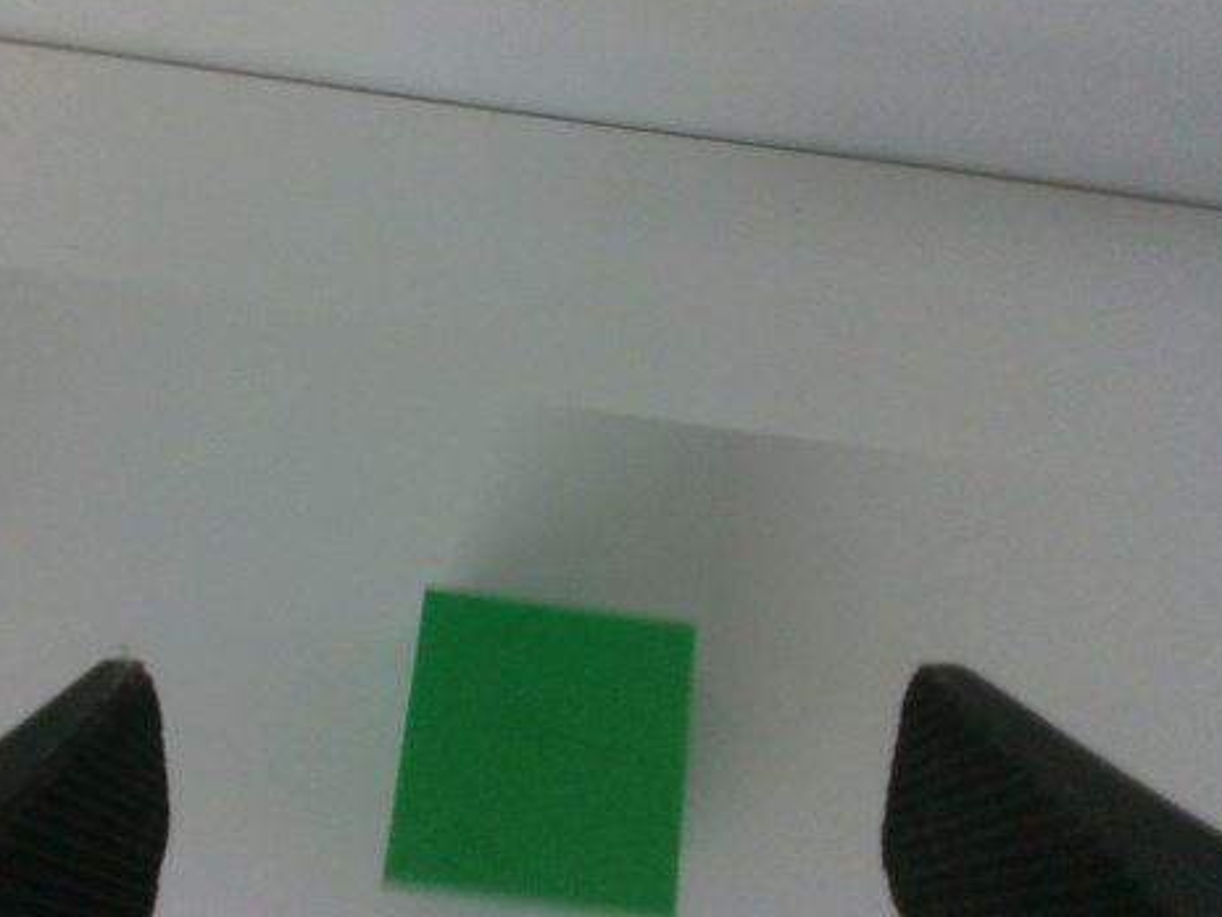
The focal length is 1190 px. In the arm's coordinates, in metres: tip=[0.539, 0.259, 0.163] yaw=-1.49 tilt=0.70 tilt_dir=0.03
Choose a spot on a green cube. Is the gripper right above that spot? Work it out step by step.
Green cube: pixel (543, 749)
Spot straight below the gripper: (467, 819)
Gap right in the picture ≈ 0.014 m
Gap up in the picture ≈ 0.012 m
Picture right, in the arm's axes = (cos(yaw), sin(yaw)) = (cos(-1.49), sin(-1.49)) = (0.081, -0.997)
Picture up, in the arm's axes = (-sin(yaw), cos(yaw)) = (0.997, 0.081)
Move = gap right × picture right + gap up × picture up = 0.014 × (0.081, -0.997) + 0.012 × (0.997, 0.081) = (0.013, -0.013) m
Target = tip + move = (0.539, 0.259) + (0.013, -0.013) = (0.552, 0.246) m
Distance to move = √(0.013² + (-0.013)²) = 0.018 m
Lined up (within 0.02 m)? 0.018 < 0.02, so yes
